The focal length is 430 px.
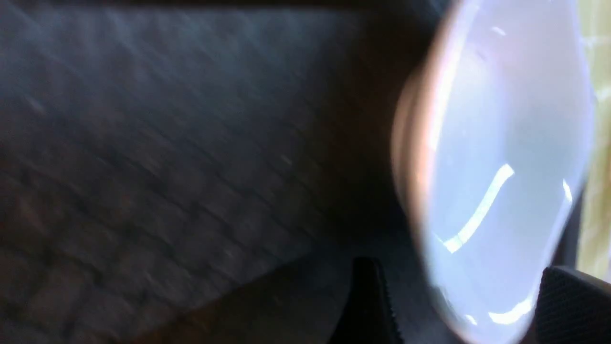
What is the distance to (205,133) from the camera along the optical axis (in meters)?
0.095

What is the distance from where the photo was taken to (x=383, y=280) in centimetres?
10.2

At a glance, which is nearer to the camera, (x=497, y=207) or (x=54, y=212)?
(x=54, y=212)

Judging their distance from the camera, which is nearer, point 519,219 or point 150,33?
point 150,33

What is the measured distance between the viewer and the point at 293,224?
118 mm

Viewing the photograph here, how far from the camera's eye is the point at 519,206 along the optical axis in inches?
6.82

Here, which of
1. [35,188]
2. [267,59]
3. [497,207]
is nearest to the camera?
[35,188]

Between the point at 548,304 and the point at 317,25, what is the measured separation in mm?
90

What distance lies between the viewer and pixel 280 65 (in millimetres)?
106

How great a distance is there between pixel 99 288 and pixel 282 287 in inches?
1.94

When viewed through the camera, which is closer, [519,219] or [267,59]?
[267,59]

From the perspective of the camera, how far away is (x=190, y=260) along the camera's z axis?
0.097 metres

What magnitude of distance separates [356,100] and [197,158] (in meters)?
0.054

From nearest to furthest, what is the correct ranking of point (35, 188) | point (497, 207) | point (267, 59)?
1. point (35, 188)
2. point (267, 59)
3. point (497, 207)

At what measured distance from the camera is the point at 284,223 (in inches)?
4.56

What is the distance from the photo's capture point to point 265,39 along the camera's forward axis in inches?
4.00

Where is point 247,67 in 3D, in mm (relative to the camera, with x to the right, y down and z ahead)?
(-14, -25, 100)

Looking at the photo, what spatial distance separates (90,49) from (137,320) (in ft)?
0.178

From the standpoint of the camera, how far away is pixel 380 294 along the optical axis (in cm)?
9.3

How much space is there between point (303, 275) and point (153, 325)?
0.144 feet

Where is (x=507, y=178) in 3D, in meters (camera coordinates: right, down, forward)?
(0.081, 0.000, 0.174)

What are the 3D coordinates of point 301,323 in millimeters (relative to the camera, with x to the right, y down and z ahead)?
(-2, 42, 126)

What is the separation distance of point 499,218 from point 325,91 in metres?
0.096
